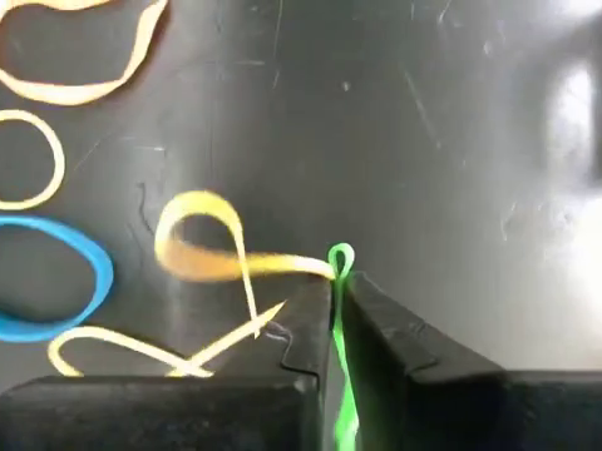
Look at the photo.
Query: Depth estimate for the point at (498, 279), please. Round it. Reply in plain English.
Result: 18 centimetres from the camera.
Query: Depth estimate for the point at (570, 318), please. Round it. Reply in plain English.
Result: 18 centimetres from the camera.
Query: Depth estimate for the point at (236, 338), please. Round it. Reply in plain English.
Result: 16 centimetres from the camera.
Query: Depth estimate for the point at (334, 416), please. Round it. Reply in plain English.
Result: 16 centimetres from the camera.
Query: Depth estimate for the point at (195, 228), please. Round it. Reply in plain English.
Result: 15 centimetres from the camera.
